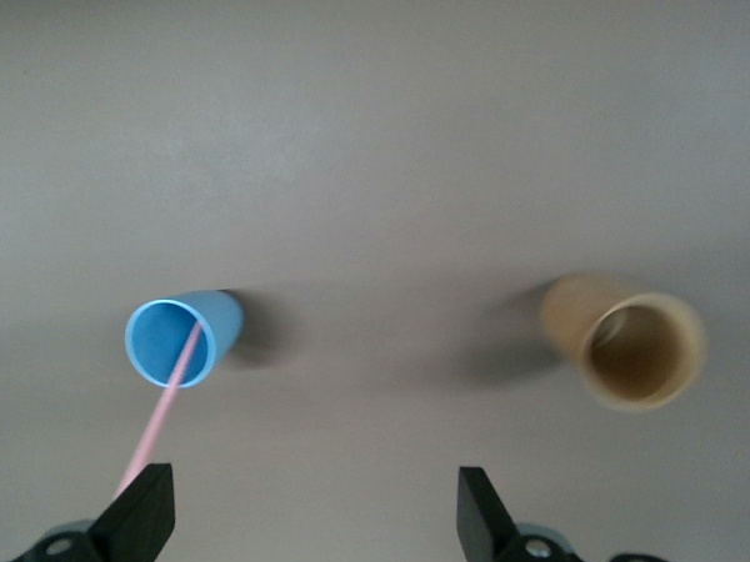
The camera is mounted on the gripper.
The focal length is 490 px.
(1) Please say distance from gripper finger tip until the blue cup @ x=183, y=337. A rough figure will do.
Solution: 0.36 m.
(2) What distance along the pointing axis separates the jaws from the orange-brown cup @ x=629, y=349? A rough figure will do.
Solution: About 0.25 m.
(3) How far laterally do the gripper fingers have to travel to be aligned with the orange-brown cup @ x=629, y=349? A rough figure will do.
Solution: That's 0.25 m to the right.
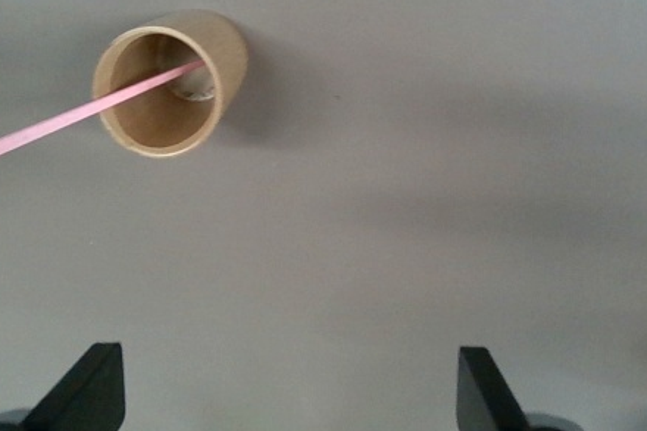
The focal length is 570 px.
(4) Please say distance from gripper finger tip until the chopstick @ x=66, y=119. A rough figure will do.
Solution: 0.21 m.
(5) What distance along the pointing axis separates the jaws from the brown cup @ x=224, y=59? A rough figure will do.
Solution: About 0.22 m.
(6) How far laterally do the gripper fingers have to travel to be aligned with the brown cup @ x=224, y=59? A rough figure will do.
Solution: That's 0.06 m to the left.
